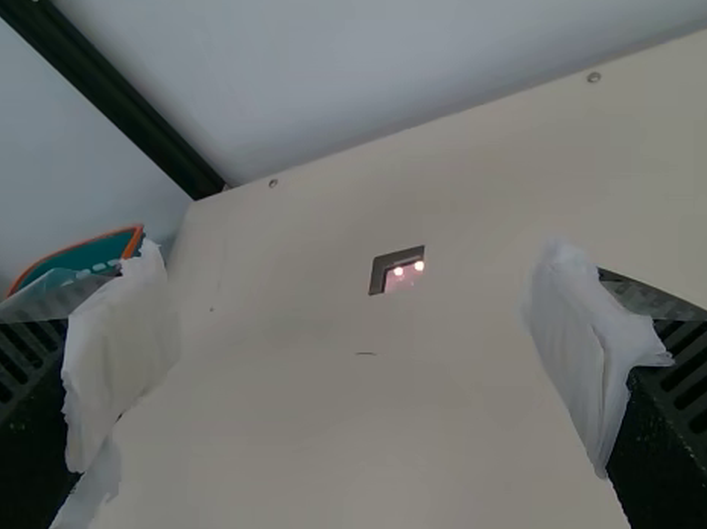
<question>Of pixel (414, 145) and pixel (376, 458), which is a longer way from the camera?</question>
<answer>pixel (414, 145)</answer>
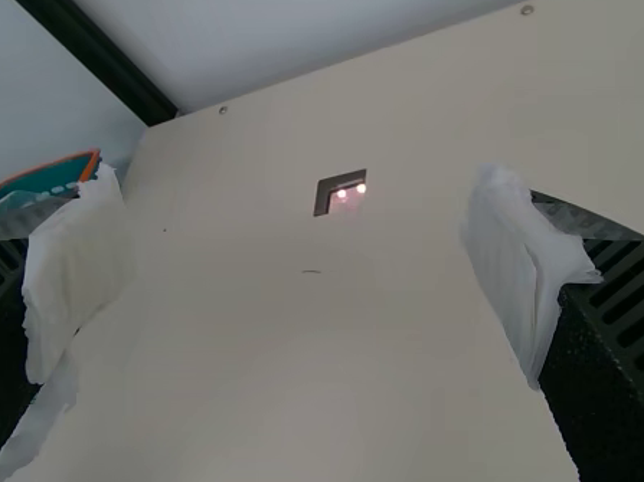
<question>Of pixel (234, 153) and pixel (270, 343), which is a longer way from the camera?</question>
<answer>pixel (234, 153)</answer>
